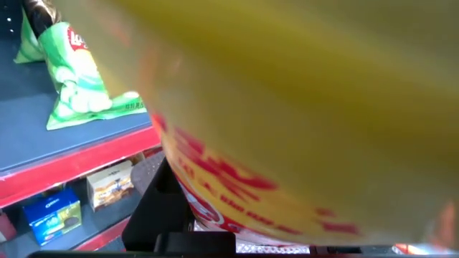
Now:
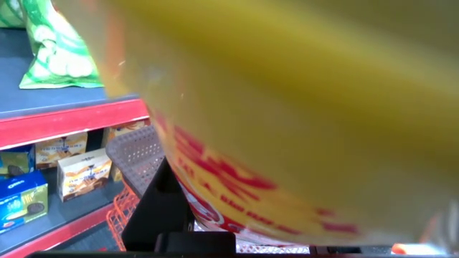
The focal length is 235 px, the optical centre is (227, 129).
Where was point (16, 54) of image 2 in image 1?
[41, 91]
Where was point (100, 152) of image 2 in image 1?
[124, 165]
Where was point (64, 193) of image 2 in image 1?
[95, 205]
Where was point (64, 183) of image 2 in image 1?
[95, 197]
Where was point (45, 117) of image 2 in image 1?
[73, 157]
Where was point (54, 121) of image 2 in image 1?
[81, 159]
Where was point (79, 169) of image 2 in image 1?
[107, 184]
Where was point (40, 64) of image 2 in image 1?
[64, 104]
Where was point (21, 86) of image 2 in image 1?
[48, 127]
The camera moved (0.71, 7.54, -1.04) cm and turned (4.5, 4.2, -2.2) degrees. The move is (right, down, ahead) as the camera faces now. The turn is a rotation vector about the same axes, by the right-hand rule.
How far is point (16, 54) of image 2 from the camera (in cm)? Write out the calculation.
Match in image 1: (41, 91)
Lens distortion: small
Corrected for the turn = (41, 91) rotated by (-4.5, -4.2, 2.2) degrees = (15, 100)
Disparity in y = 100 - 54 = 46 px
Pixels from centre = 100 - 129 = -29 px
Depth = (focal length * move down - pixels from centre * move ahead) / disparity = (235 * 7.54 - (-29) * (-1.04)) / 46 = (1771.9 - 30.16) / 46 = 1741.74 / 46 = 37.9 cm
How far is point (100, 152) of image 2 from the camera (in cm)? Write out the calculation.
Match in image 1: (124, 165)
Lens distortion: small
Corrected for the turn = (124, 165) rotated by (-4.5, -4.2, 2.2) degrees = (99, 181)
Disparity in y = 181 - 152 = 29 px
Pixels from centre = 181 - 129 = 52 px
Depth = (focal length * move down - pixels from centre * move ahead) / disparity = (235 * 7.54 - 52 * (-1.04)) / 29 = (1771.9 - (-54.08)) / 29 = 1825.98 / 29 = 63.0 cm
